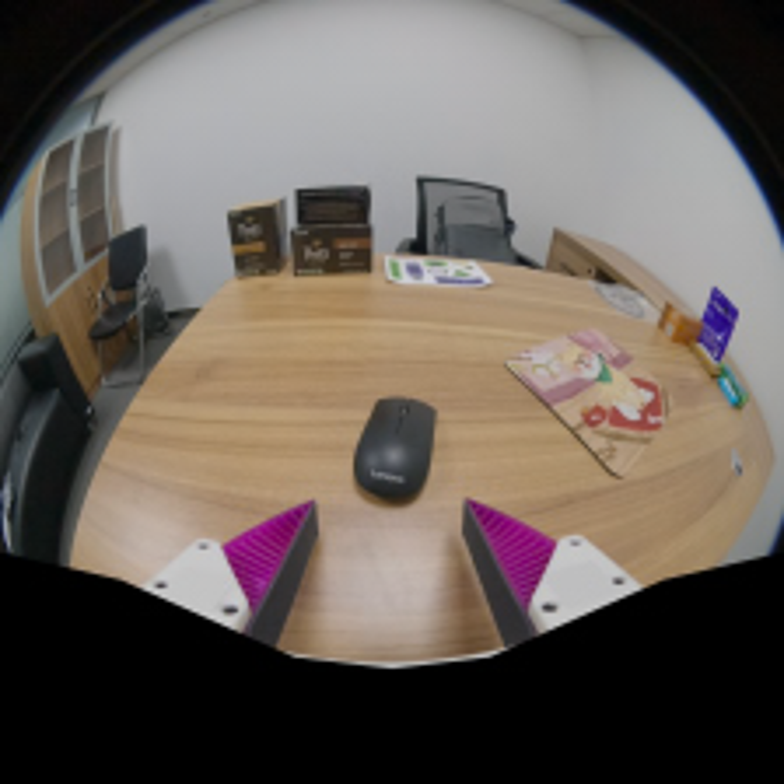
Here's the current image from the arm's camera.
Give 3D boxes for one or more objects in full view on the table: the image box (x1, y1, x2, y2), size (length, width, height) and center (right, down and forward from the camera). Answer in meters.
- black computer mouse: [354, 399, 438, 500]; [0.092, 0.057, 0.032]; [0.005, 0.045, 0.248] m

